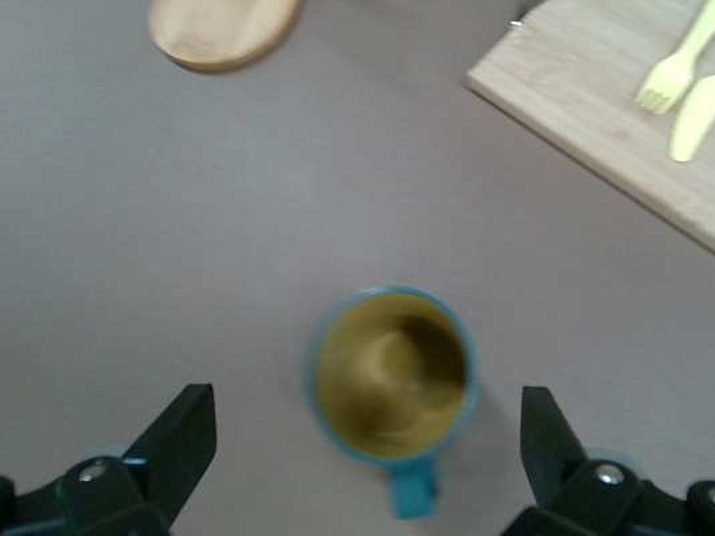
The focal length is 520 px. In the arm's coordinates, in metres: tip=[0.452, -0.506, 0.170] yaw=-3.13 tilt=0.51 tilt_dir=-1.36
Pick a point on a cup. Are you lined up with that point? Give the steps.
Cup: pixel (391, 360)
Where the gripper would land: (417, 430)
Offset right in the image: about -0.016 m
Offset up in the image: about 0.043 m
Image right, in the arm's axes = (cos(yaw), sin(yaw)) = (cos(-3.13), sin(-3.13)) = (-1.000, -0.012)
Image up, in the arm's axes = (-sin(yaw), cos(yaw)) = (0.012, -1.000)
Move = offset right * image right + offset up * image up = -0.016 * (-1.000, -0.012) + 0.043 * (0.012, -1.000) = (0.017, -0.043) m
Goal = tip + move = (0.452, -0.506) + (0.017, -0.043) = (0.469, -0.549) m
Distance to move = sqrt(0.017^2 + (-0.043)^2) = 0.046 m
Lined up (within 0.02 m)? 0.046 >= 0.02, so no
